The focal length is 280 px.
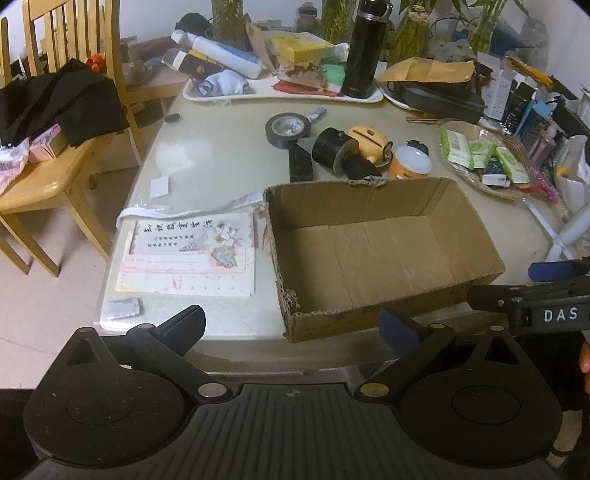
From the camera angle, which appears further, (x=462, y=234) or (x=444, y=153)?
(x=444, y=153)

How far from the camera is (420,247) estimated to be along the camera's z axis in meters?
0.315

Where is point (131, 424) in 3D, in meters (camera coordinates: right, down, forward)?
(-0.035, 0.038, 0.042)

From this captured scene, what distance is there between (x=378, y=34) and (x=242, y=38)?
0.310 m

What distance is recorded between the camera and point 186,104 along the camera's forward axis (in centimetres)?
46.8

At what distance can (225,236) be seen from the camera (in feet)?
1.011

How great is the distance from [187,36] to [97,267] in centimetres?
72.2

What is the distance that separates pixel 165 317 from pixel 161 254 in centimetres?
7.6

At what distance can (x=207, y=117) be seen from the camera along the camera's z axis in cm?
44.3

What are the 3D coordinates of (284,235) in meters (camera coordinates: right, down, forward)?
(-0.010, -0.013, 0.306)

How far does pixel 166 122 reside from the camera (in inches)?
16.98

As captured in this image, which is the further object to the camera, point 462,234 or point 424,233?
point 424,233

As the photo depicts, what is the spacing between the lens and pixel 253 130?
425 mm

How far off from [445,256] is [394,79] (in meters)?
0.374

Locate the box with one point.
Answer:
(368, 251)

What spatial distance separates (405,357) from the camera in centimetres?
7.4

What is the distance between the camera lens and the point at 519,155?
412 millimetres

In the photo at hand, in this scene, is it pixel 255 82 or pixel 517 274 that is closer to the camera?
pixel 517 274
